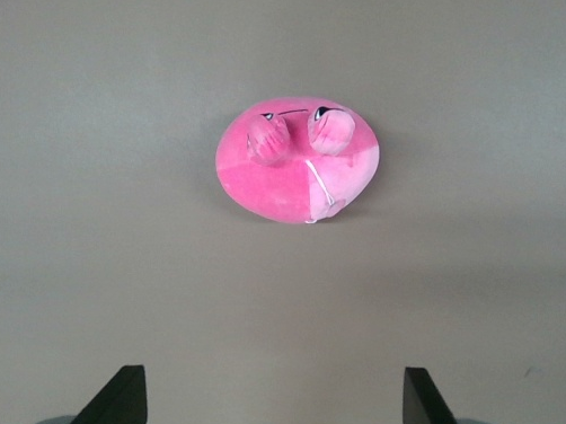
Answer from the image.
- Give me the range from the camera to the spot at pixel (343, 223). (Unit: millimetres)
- 601 mm
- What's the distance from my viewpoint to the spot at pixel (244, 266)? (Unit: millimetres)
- 618 mm
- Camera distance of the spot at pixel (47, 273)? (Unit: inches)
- 25.2 in
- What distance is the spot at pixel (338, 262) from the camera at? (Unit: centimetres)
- 60.8 cm
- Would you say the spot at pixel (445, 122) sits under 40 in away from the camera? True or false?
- true
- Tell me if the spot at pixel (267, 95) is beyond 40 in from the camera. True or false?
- false
